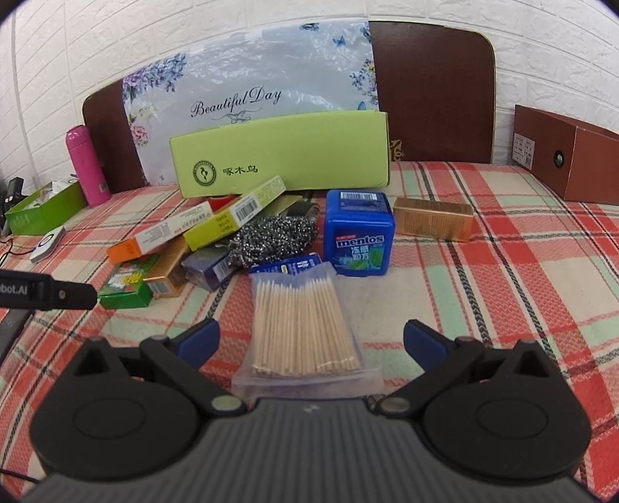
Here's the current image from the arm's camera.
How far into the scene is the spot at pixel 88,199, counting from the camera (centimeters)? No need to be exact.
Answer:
Around 51 centimeters
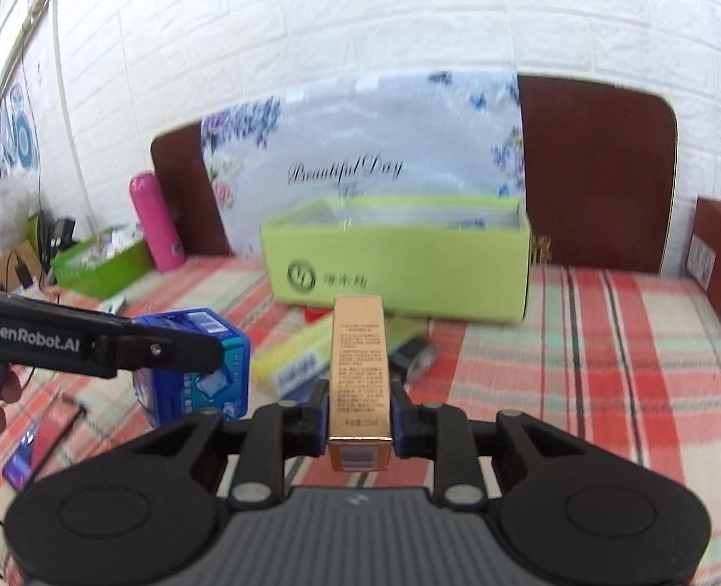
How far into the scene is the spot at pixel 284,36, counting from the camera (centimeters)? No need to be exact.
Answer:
Around 42 centimeters
